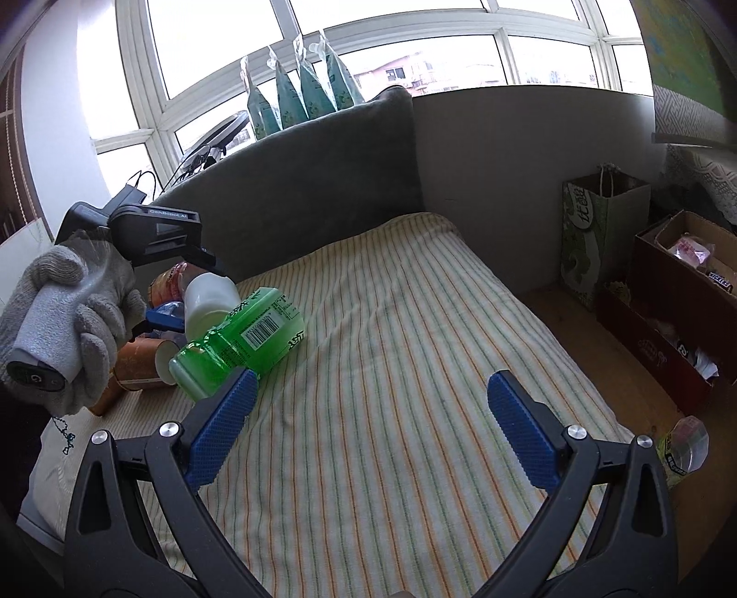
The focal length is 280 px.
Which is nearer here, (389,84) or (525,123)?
(525,123)

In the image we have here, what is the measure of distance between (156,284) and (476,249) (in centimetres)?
53.2

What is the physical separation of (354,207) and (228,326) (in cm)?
28.0

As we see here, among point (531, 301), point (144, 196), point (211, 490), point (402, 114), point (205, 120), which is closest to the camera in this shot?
point (211, 490)

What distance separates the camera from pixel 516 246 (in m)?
0.478

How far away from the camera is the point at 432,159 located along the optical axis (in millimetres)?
384

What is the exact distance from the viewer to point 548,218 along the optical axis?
44.8 cm

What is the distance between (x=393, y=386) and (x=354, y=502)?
3.19 inches

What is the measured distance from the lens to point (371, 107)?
1.100ft

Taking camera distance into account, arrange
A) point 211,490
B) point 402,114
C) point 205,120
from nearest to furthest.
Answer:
1. point 211,490
2. point 402,114
3. point 205,120

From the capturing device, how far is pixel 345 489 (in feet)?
0.434

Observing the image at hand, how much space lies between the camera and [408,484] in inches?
4.88

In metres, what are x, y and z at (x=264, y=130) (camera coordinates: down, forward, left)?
(-0.341, 0.474, 0.212)

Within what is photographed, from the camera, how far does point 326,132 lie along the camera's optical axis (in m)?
0.350

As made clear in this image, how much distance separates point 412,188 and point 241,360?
13.52 inches

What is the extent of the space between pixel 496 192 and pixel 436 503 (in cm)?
45.4

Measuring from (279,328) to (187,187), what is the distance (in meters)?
0.336

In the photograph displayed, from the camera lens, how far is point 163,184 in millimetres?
934

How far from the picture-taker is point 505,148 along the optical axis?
376mm

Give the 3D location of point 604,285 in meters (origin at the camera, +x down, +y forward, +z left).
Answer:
(-0.020, 0.378, -0.422)

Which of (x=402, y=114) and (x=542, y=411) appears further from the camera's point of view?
(x=402, y=114)

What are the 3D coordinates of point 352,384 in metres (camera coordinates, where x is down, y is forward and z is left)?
(0.061, 0.195, 0.012)

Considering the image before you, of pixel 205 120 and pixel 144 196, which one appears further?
pixel 205 120
